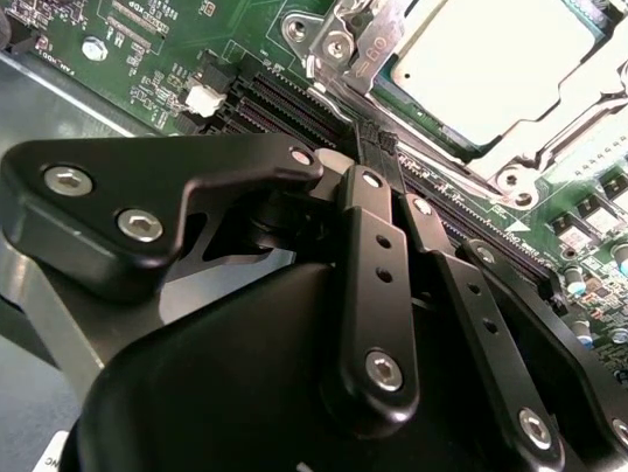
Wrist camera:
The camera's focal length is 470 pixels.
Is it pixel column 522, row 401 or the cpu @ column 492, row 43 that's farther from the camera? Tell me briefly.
The cpu @ column 492, row 43 is more distant.
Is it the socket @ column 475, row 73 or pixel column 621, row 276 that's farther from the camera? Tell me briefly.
Pixel column 621, row 276 is more distant.
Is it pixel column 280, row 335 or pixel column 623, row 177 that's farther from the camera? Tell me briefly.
Pixel column 623, row 177 is more distant.
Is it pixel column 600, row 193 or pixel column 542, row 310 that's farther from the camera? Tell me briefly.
Pixel column 600, row 193 is more distant.
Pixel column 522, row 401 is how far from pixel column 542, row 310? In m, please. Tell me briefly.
It comes to 0.043 m.
